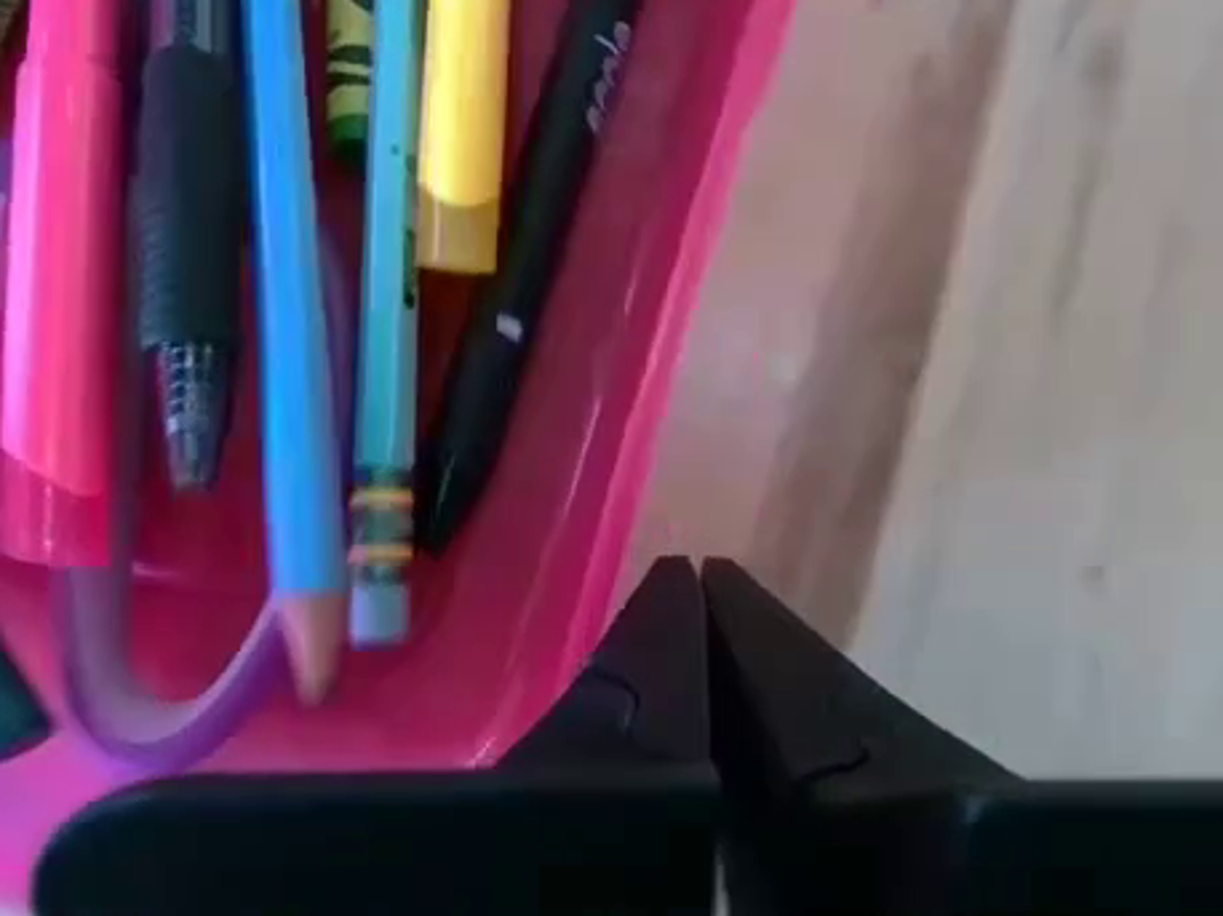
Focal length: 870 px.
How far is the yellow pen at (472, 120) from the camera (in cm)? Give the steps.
Actual size ≈ 1.1 cm
Edge pixels: (423, 118), (506, 122)
Size in pixels = √((506 - 423)² + (122 - 118)²) = 83 px
Depth = focal length × actual size / size in pixels = 870 × 1.1 / 83 = 11.5 cm
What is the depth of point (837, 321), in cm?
13.0
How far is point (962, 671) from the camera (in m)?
0.121
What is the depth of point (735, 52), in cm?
13.8
